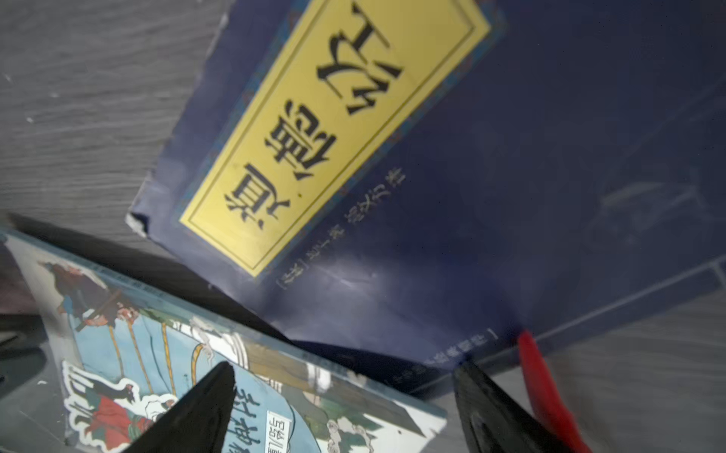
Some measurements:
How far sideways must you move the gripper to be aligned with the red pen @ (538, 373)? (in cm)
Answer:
My estimate is 5.3 centimetres right.
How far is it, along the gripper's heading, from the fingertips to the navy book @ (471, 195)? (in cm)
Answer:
Close to 0.8 centimetres.
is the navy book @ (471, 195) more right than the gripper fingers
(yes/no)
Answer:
yes
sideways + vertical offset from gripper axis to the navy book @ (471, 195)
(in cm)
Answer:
Move 2.9 centimetres right and 6.3 centimetres up.
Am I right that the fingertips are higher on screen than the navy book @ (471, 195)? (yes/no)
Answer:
No.
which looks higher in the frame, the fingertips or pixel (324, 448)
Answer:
In the frame, the fingertips appear higher than pixel (324, 448).
